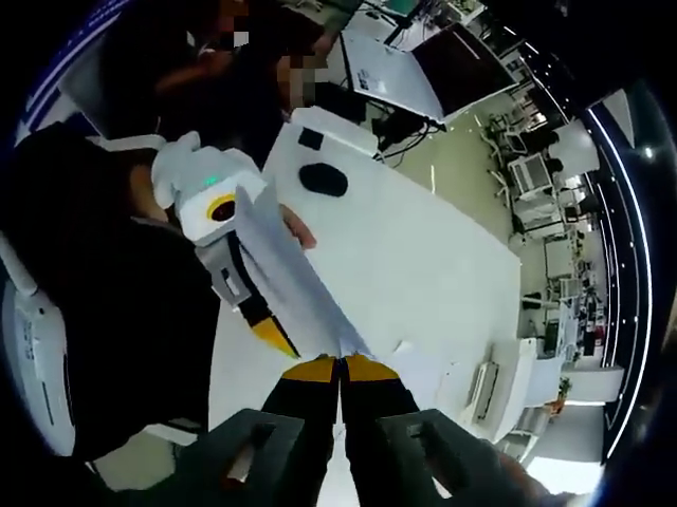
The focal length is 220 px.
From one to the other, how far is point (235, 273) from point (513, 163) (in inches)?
125.83

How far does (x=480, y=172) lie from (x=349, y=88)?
2840 millimetres

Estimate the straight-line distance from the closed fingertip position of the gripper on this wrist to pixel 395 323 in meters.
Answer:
0.369

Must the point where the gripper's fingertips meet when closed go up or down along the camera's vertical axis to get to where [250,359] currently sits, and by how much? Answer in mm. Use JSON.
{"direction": "down", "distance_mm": 123}

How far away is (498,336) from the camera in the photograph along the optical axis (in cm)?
68.2

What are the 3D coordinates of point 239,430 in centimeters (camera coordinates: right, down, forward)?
(-2.9, 5.2, 4.6)

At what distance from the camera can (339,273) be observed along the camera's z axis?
1.405ft

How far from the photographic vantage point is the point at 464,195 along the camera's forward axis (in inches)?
81.43

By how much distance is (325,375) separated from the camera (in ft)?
0.287

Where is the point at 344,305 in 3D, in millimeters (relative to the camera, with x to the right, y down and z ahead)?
(10, 95, 422)

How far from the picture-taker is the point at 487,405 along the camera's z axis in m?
0.581

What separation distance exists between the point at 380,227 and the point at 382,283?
0.124 metres

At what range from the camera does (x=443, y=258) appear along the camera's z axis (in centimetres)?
56.9

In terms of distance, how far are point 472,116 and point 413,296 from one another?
4.026 metres

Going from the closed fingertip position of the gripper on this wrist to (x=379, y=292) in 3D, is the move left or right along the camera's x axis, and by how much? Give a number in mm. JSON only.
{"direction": "right", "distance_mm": 74}

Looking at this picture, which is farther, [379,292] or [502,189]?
[502,189]

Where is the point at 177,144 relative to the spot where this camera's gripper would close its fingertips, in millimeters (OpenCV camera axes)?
(-147, -150, 5)

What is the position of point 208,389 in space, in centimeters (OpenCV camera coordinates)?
(-23.2, 23.7, 29.5)

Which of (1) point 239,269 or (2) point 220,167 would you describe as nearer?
(2) point 220,167

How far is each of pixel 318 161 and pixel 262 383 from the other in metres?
0.457

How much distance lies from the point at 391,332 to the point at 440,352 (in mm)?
194

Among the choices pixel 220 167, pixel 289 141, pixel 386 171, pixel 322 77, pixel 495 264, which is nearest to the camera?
pixel 220 167

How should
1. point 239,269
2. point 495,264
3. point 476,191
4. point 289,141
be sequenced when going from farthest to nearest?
point 476,191 → point 495,264 → point 289,141 → point 239,269

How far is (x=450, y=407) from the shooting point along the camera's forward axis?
520 mm

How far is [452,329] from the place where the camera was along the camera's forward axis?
0.551 meters

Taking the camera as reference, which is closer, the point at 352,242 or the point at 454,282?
the point at 352,242

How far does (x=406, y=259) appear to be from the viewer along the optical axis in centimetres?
50.6
